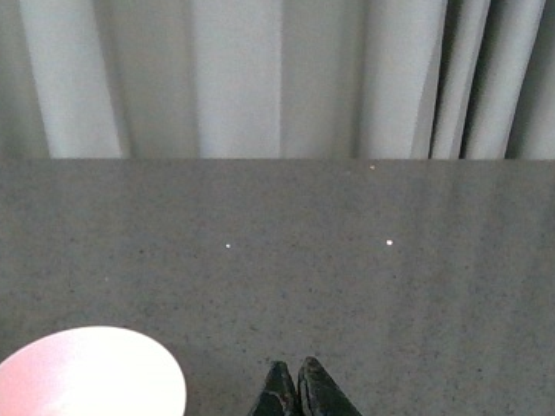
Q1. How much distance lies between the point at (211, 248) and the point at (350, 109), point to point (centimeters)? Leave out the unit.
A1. 24.5

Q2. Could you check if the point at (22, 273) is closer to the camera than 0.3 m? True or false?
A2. false

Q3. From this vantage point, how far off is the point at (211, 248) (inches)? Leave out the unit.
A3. 21.2

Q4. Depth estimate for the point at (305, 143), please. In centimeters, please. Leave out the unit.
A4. 68.6

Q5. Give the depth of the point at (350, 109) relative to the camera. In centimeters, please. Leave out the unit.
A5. 68.0

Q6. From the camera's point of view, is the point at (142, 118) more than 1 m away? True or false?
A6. false

